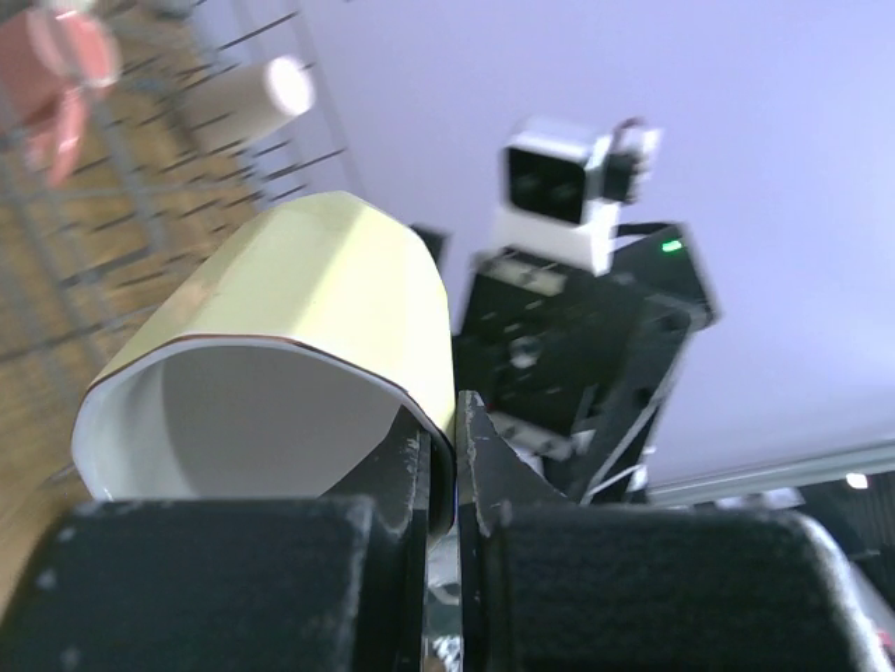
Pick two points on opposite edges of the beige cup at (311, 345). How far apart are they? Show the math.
Real size ~ 7.8 cm
Edge pixels: (111, 360), (449, 335)
Size in the image = sqrt((449 - 111)**2 + (360 - 335)**2) = 339 px
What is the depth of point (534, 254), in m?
0.272
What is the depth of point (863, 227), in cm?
65.4
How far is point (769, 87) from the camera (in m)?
0.628
